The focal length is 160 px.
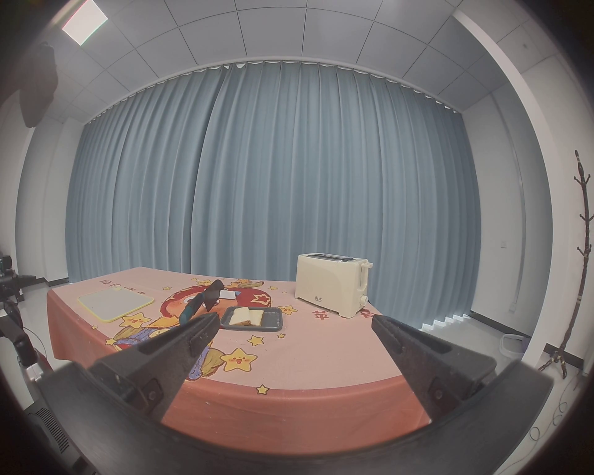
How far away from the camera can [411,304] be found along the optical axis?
1338 mm

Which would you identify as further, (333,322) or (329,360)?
(333,322)

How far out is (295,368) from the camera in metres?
0.238

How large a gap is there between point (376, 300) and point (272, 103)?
2.074m

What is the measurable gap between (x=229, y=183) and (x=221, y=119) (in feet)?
2.166

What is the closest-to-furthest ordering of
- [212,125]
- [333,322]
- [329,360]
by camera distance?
1. [329,360]
2. [333,322]
3. [212,125]

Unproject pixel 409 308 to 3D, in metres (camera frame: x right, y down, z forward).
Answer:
(1.134, 0.710, 1.338)

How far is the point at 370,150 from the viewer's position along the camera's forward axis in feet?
4.184

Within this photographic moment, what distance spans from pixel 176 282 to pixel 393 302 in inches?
66.27

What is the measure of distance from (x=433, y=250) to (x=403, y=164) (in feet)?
2.991

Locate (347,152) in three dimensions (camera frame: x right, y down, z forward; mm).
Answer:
(438, -744, 1262)

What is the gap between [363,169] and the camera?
4.155 ft

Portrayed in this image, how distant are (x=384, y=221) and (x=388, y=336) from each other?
1.420 metres

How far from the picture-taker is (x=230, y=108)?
3.888 ft

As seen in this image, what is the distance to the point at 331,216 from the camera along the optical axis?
129.4 cm

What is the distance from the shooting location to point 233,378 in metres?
0.199

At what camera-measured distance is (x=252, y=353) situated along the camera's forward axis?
267 mm

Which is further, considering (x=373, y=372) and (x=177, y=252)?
(x=177, y=252)

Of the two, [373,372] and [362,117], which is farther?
[362,117]

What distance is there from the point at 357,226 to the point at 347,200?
0.234m

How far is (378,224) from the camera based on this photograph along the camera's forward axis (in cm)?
130.8

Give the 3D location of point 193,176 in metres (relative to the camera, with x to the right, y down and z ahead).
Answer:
(-0.890, -0.529, 1.195)

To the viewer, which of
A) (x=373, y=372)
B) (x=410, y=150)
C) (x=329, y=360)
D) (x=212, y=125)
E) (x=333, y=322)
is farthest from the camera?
(x=410, y=150)
